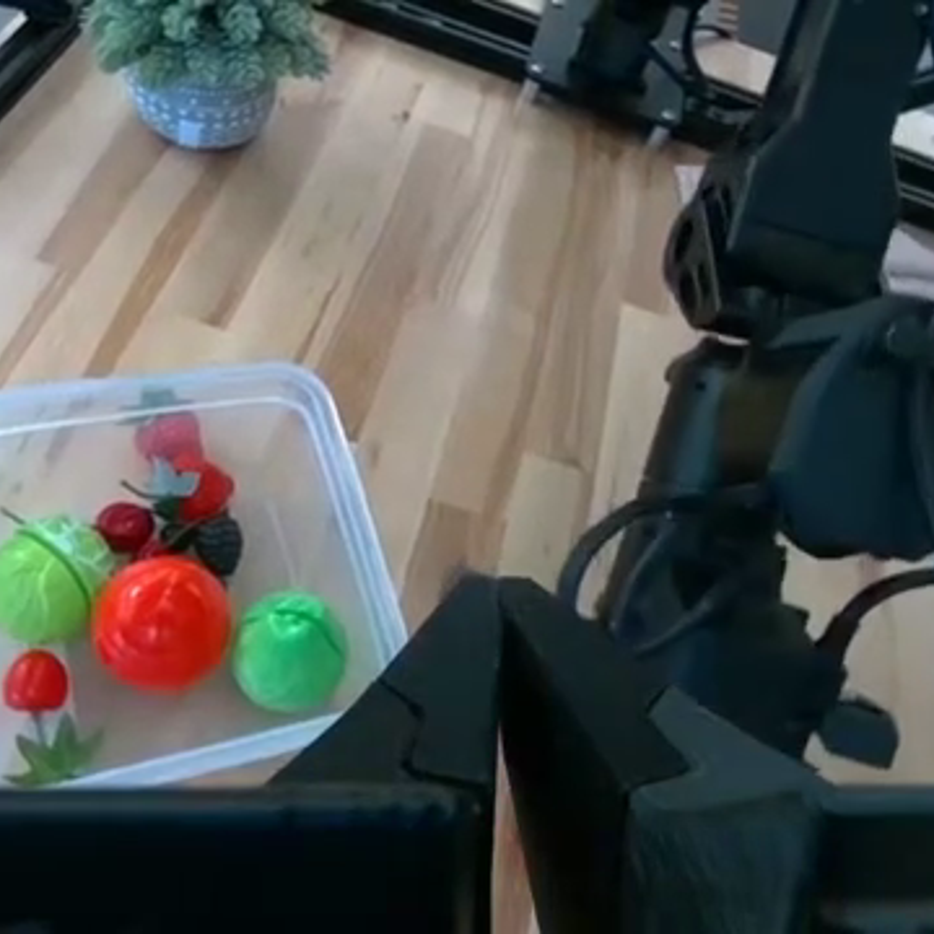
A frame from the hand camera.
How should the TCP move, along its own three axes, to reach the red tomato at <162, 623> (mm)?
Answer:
left: 119 / down: 114 / forward: 197
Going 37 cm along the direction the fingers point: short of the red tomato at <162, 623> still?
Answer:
No
